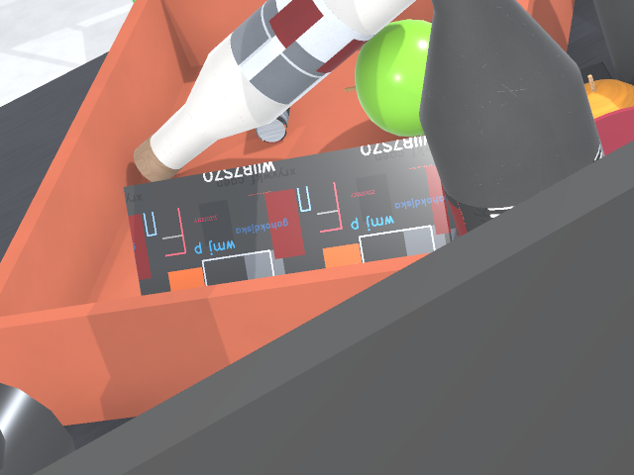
<question>Is the bottle at (263,73) in excess of 2000 mm from the lens? (Y/N)</question>
<answer>N</answer>
<question>Which is further off, the spot at (283,470) or the spot at (124,227)?</question>
<answer>The spot at (124,227) is further away.</answer>
<question>Determine whether the spot at (334,32) is located at a distance greater than 2000 mm from the camera. (Y/N)</question>
<answer>N</answer>
<question>Please report the distance between the lens and the spot at (328,96). (Unit: mm)</question>
<answer>It's about 1296 mm away.</answer>
<question>How far is the spot at (116,219) located from the spot at (124,227), in mm?</question>
<answer>The distance is about 7 mm.</answer>
<question>How far from the camera would you say the spot at (270,121) is, in mm?</question>
<answer>That's 1217 mm.</answer>
<question>The spot at (116,219) vs the spot at (506,143), which is nearer the lens?</question>
<answer>The spot at (506,143) is in front.</answer>
<question>how far is it the spot at (270,121) to the bottle at (263,73)
(Unit: mm)</question>
<answer>Around 46 mm, point to point.</answer>
